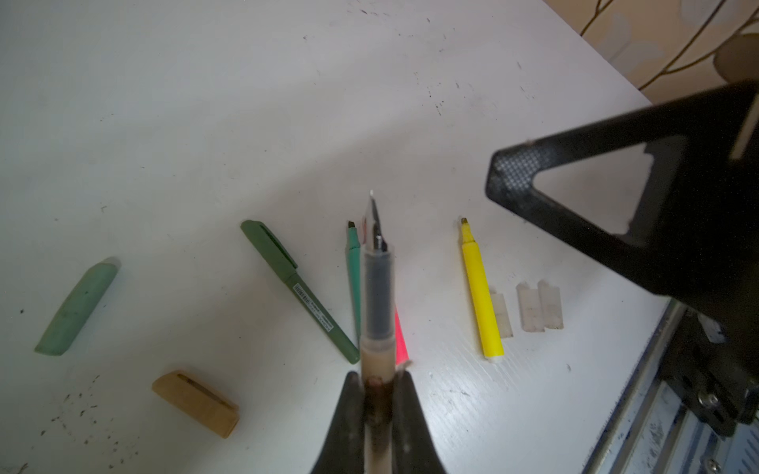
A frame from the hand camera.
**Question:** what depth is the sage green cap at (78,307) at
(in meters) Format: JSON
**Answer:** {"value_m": 0.173}

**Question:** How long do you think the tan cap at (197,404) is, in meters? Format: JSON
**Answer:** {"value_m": 0.057}

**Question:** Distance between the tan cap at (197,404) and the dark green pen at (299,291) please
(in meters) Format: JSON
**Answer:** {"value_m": 0.090}

